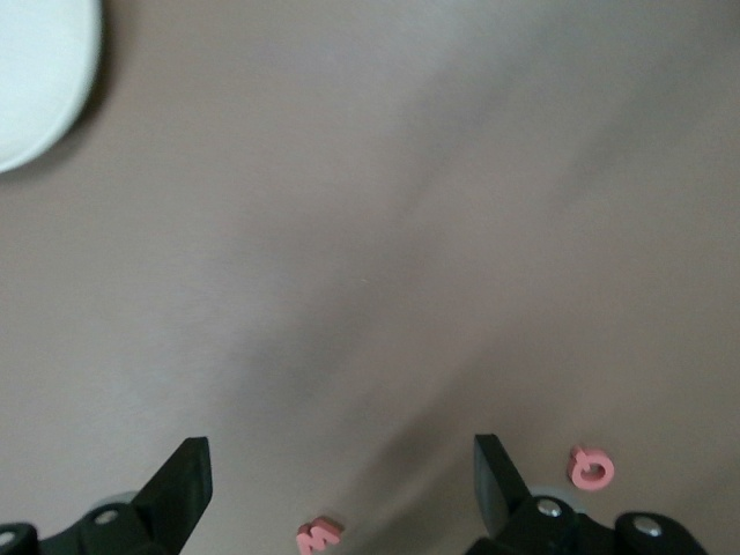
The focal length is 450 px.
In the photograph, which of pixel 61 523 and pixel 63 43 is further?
pixel 61 523

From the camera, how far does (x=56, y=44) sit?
0.253 meters

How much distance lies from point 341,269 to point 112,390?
196 mm

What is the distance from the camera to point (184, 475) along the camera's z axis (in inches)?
5.02

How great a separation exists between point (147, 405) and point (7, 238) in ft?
0.482

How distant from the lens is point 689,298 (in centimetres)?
30.4

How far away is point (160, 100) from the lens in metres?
0.267

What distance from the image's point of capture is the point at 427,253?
295 millimetres

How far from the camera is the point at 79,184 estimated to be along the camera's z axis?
28.2 cm

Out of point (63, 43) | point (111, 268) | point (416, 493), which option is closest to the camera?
point (63, 43)

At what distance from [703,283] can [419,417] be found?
8.55 inches

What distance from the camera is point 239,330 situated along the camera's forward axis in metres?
0.313

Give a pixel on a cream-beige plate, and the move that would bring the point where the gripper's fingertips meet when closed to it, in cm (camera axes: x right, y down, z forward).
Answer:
(35, 71), offset (-18.5, -18.1, 9.4)

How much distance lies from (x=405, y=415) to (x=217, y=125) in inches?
9.31

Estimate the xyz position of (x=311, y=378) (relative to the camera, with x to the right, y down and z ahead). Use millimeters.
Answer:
(-44, 72, 324)

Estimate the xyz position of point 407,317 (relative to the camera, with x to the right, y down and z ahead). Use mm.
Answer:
(24, 26, 309)

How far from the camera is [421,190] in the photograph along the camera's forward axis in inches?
11.12

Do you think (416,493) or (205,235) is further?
(416,493)
